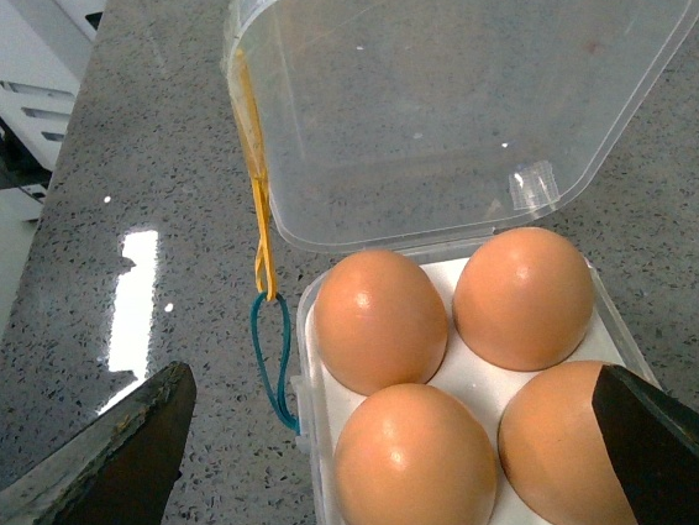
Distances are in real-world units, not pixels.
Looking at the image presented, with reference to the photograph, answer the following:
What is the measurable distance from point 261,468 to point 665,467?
5.00 inches

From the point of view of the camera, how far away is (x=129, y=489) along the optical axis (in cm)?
7.5

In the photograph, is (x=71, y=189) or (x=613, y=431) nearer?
(x=613, y=431)

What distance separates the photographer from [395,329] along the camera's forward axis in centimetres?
13.7

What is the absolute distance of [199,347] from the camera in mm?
200

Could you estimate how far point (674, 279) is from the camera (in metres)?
0.204

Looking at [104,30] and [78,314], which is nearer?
[78,314]

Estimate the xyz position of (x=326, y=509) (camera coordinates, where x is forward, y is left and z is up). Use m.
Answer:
(0.137, 0.006, -0.070)

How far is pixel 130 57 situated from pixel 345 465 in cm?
33.8

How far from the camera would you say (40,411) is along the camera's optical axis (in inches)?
7.36

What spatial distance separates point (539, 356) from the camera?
145mm

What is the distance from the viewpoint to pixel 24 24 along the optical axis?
1.027 metres

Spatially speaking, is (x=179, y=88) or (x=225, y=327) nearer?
(x=225, y=327)

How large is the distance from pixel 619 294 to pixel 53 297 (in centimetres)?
24.7

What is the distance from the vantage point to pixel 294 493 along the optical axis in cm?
16.3

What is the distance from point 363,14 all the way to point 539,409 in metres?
0.110

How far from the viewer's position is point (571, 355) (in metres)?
0.152

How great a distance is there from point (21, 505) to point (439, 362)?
0.113 m

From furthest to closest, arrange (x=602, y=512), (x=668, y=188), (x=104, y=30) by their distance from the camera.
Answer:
(x=104, y=30) → (x=668, y=188) → (x=602, y=512)

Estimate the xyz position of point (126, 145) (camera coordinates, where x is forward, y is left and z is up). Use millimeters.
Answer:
(286, 130, 69)

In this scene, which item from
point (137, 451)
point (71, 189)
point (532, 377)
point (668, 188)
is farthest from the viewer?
point (71, 189)

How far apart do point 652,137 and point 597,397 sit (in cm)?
21.5

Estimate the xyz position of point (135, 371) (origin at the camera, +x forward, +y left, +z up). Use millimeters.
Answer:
(195, 86, -44)
